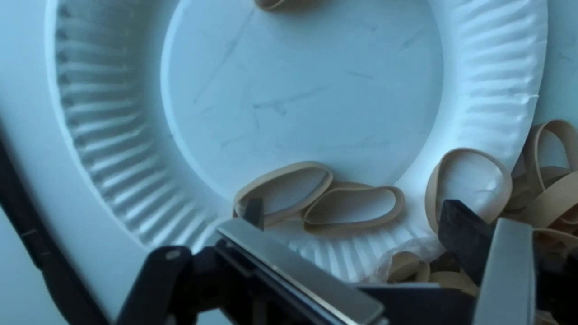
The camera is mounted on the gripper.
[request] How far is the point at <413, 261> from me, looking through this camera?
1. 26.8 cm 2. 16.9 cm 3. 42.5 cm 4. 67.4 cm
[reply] 2
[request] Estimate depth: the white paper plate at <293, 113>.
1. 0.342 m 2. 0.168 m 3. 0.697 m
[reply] 2
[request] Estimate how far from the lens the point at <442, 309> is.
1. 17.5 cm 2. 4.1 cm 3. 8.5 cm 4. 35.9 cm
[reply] 3
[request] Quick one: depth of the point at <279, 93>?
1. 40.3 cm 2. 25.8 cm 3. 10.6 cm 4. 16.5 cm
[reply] 4
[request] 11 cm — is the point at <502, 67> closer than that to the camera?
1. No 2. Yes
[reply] 1
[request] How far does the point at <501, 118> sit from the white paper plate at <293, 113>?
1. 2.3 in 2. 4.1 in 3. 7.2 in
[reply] 2
